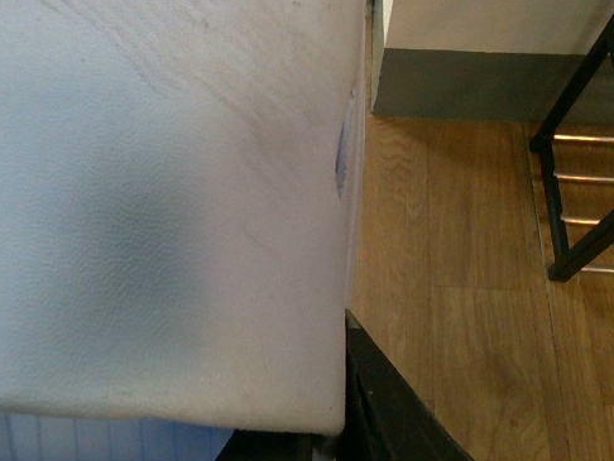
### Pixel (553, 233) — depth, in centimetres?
roughly 61.8 centimetres

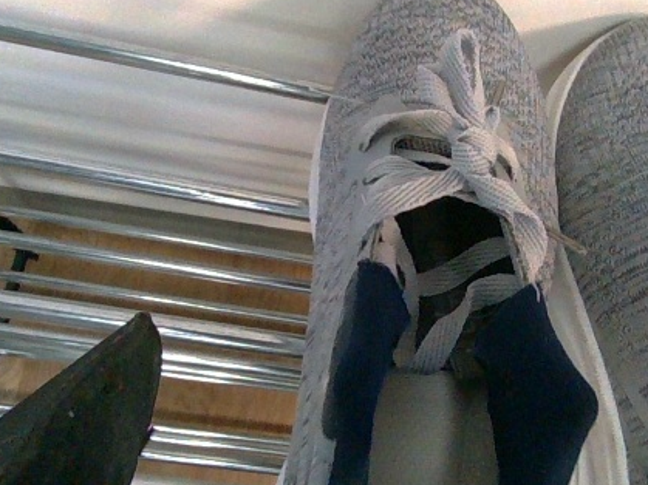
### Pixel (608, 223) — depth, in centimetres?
roughly 22.4 centimetres

